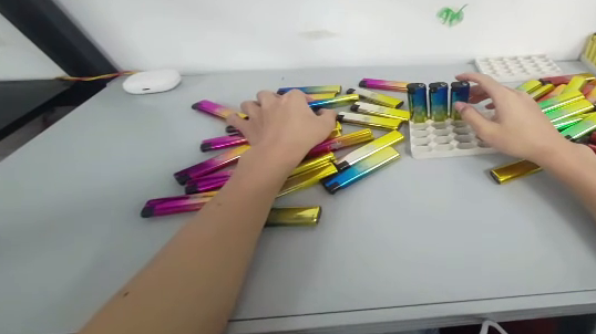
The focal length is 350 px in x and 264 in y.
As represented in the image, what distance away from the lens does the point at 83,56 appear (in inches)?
24.79

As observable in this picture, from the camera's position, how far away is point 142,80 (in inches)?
22.56

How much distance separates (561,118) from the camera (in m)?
0.34

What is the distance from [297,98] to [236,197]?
143 mm

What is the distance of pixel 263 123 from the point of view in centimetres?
39.5

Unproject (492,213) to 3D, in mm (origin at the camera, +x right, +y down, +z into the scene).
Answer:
(163, 63, 308)

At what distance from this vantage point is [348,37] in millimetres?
495

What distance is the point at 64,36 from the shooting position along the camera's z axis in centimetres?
61.1

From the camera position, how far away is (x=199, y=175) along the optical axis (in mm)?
430

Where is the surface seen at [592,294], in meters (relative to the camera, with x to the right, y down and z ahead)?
(0.202, 0.129, 0.241)

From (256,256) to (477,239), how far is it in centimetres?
17.5

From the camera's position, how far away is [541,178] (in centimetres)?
30.8

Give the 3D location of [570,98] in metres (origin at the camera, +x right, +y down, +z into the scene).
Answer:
(0.310, -0.091, 0.341)

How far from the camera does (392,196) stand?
34.9 centimetres
